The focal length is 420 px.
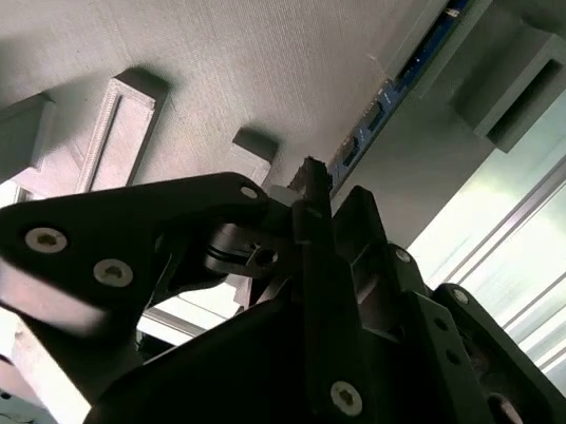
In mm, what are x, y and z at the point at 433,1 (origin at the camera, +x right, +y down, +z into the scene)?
(43, -60, 118)

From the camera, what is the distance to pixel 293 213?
120 mm

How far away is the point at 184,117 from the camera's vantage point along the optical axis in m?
0.166

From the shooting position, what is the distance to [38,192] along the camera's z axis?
0.192 meters

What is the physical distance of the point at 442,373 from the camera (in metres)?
0.078

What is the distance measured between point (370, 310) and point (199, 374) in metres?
0.061

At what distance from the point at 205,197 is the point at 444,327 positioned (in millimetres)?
65

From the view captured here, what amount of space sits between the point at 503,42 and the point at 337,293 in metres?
0.111

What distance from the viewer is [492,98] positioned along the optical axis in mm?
132

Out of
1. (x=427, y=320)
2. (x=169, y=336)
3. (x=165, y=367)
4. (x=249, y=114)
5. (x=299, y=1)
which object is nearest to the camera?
(x=165, y=367)

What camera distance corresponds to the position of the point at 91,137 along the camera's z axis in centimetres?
15.9

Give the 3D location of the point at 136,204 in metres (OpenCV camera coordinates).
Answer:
(-0.032, -0.002, 0.093)

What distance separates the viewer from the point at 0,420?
158.2 centimetres

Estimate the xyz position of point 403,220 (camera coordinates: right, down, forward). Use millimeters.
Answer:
(53, 4, 180)

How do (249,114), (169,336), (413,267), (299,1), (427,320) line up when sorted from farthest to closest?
(169,336) → (249,114) → (299,1) → (413,267) → (427,320)

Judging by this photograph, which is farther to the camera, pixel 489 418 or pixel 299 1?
pixel 299 1

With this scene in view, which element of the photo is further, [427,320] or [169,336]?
[169,336]

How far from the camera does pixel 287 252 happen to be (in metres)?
0.108

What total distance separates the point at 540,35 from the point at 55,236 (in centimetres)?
14.0

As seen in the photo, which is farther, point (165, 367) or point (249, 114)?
point (249, 114)

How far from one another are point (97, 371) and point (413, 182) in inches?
5.43

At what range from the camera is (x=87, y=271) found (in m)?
0.073

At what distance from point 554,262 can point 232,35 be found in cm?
17.3
